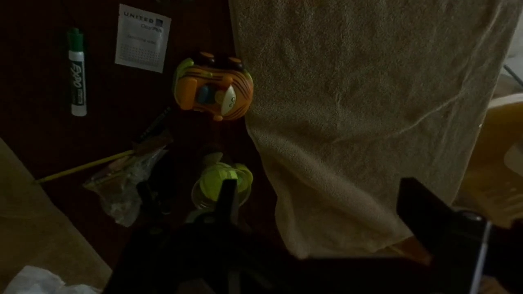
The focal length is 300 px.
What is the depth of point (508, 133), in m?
1.474
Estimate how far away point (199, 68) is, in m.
0.425
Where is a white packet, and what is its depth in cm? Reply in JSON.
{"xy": [143, 39], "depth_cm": 41.4}
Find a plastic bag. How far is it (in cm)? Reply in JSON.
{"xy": [126, 184], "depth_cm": 47.8}
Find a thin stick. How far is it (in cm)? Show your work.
Location: (85, 165)
Endpoints: (35, 182), (132, 151)
Size in pixels = √((132 - 35)² + (182 - 151)²) = 102 px
Real size ≈ 15.8 cm
Distance = focal length · real size / size in pixels = 300 · 15.8 / 102 = 46.5 cm
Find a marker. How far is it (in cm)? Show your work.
Location: (77, 77)
Endpoints: (74, 27), (79, 116)
Size in pixels = √((79 - 74)² + (116 - 27)²) = 89 px
Real size ≈ 12.3 cm
Distance = focal length · real size / size in pixels = 300 · 12.3 / 89 = 41.5 cm
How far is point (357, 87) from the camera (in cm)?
56.5
